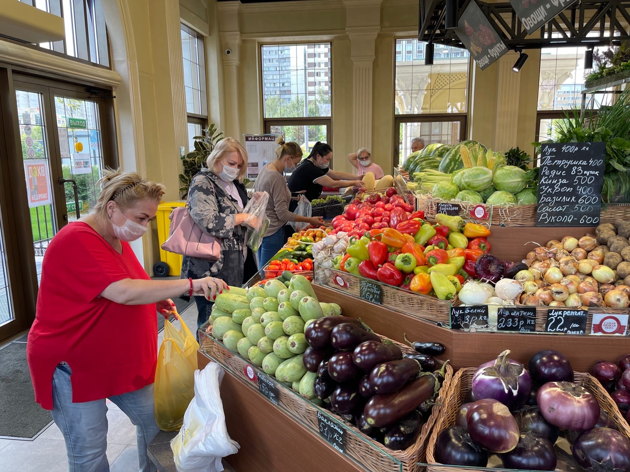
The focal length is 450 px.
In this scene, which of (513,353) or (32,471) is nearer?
(513,353)

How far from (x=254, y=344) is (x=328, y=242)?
0.97 metres

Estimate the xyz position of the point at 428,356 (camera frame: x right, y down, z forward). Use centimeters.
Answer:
(37, 39, 146)

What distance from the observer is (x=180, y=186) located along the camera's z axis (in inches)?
273

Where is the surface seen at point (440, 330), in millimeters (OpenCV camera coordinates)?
(429, 324, 1527)

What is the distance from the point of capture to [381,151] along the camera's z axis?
29.8ft

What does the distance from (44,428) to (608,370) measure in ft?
10.1

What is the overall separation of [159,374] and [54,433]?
4.76ft

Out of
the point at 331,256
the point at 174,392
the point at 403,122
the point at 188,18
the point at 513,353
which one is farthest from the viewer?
the point at 403,122

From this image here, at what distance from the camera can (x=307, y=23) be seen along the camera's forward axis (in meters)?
8.80

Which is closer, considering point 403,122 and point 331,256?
point 331,256

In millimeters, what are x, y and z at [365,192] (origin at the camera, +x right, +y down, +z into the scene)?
(522, -456, 4645)

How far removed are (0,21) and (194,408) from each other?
6.54 feet

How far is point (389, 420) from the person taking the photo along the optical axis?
1.09m

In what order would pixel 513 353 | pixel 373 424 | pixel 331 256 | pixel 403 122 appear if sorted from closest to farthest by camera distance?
1. pixel 373 424
2. pixel 513 353
3. pixel 331 256
4. pixel 403 122

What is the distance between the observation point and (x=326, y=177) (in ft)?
16.7

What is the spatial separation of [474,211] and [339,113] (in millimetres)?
7220

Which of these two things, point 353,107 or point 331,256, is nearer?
point 331,256

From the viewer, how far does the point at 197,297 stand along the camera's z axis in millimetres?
2910

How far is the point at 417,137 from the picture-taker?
9.13 metres

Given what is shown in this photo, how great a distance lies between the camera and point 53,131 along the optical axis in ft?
15.3

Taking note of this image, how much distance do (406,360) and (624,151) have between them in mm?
1826

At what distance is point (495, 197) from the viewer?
90.7 inches
